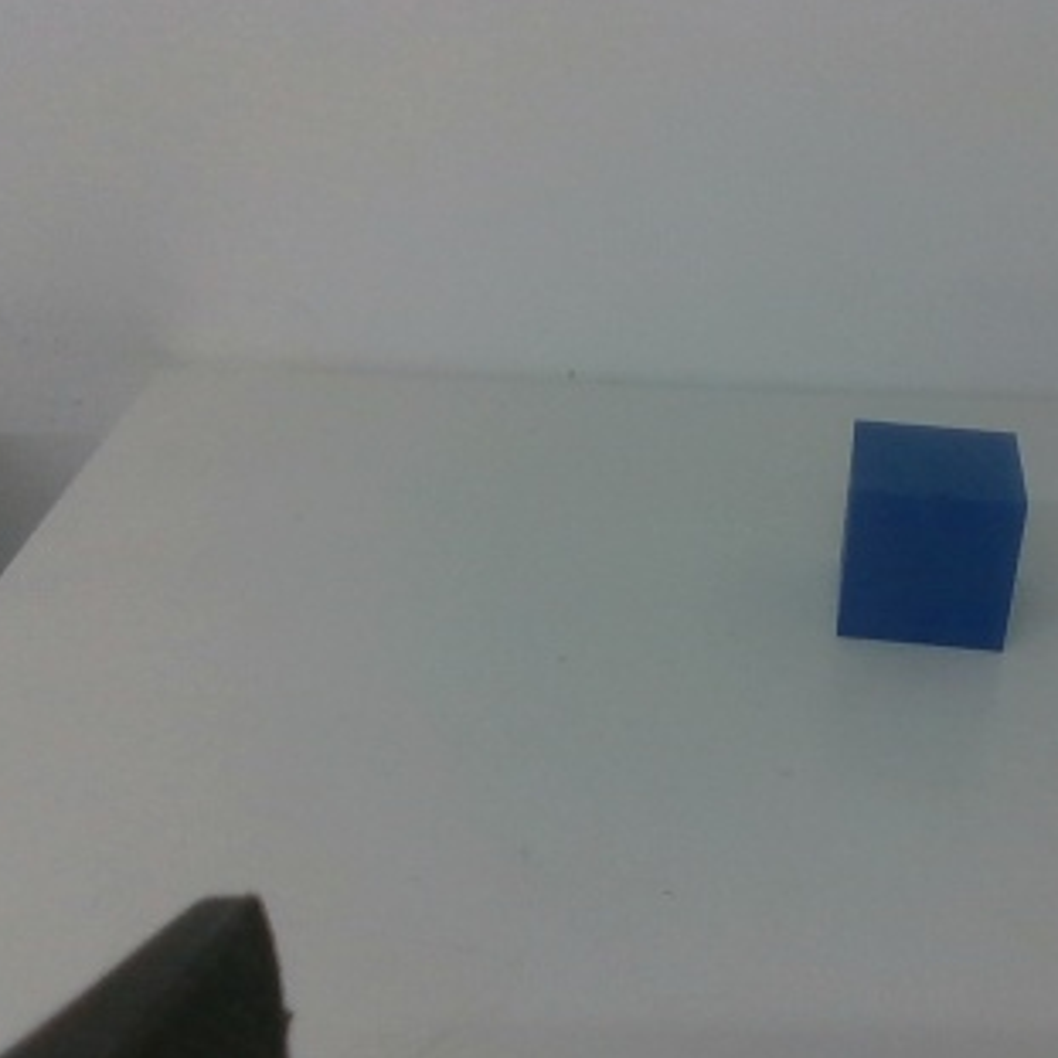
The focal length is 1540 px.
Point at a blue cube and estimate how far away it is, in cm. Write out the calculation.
Pixel: (937, 477)
Endpoints: (924, 640), (943, 430)
Size in the image = sqrt((943 - 924)**2 + (640 - 430)**2) = 211 px
Real size ~ 6.5 cm
Depth = focal length * real size / size in the image = 1540 * 6.5 / 211 = 47.4 cm
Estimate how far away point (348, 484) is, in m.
0.556
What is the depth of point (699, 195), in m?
0.601
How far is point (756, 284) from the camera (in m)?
0.619
